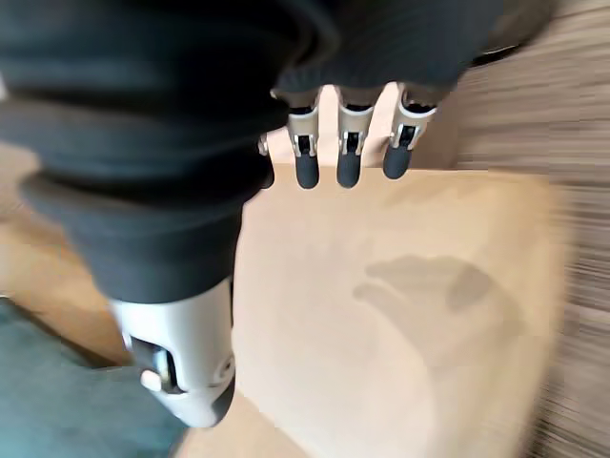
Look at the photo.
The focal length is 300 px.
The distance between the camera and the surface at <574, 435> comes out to 0.451 meters.
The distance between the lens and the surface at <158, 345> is 0.061 meters.
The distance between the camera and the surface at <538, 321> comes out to 0.172 meters.
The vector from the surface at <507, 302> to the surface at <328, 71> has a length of 0.183 meters.
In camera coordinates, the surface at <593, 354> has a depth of 0.475 meters.
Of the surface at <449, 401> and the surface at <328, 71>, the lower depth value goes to the surface at <328, 71>.
